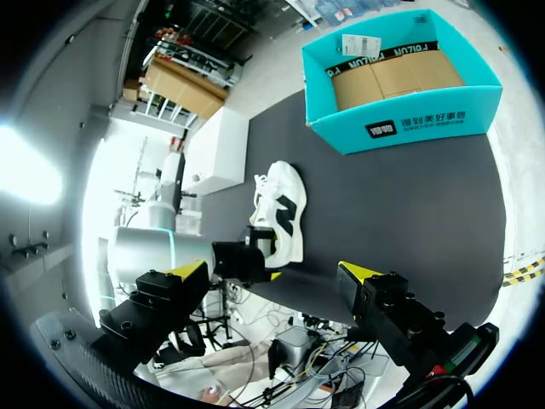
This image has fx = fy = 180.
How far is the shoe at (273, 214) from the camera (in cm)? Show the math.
Real size ≈ 12.1 cm
Endpoints: (254, 213), (301, 216)
Size in pixels = sqrt((301 - 254)^2 + (216 - 213)^2) = 47 px
Depth = focal length * real size / size in pixels = 180 * 12.1 / 47 = 46.3 cm
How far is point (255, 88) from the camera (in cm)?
234.2
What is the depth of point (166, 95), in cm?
274.4
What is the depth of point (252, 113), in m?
2.23
